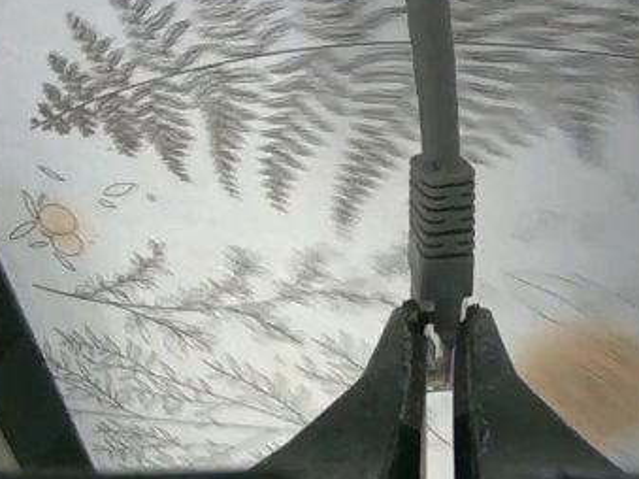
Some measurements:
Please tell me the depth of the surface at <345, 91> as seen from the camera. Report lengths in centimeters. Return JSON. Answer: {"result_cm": 19.7}
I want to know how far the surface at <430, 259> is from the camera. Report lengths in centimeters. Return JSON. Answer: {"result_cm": 13.2}
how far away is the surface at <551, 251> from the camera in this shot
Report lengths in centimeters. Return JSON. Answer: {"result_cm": 20.8}
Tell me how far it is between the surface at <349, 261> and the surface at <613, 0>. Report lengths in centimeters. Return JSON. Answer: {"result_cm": 9.5}
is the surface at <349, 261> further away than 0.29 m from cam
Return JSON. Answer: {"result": false}
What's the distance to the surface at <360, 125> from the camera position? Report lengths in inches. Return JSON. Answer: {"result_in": 7.9}
